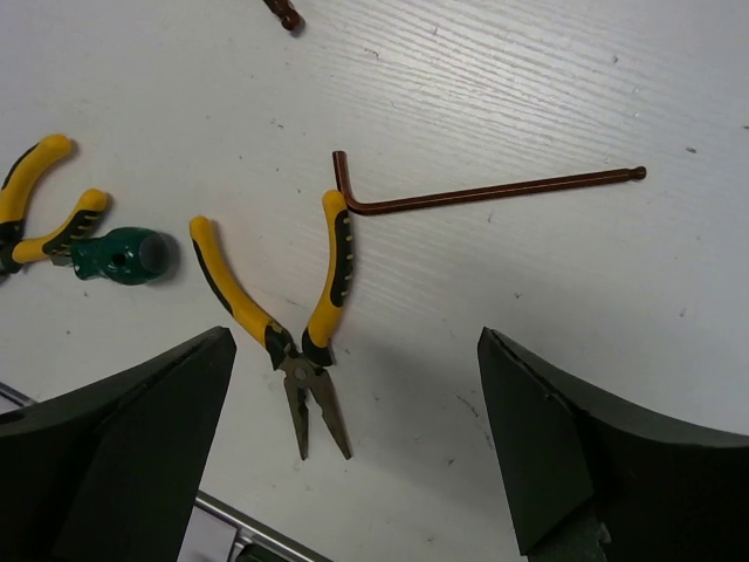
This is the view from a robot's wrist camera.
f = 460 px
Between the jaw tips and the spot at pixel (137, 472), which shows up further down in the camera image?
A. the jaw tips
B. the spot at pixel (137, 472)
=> B
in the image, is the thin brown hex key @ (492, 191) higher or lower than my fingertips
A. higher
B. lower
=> A
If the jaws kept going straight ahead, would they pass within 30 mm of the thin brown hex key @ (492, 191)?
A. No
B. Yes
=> A
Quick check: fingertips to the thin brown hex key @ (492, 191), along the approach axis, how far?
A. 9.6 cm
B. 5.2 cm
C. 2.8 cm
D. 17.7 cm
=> A
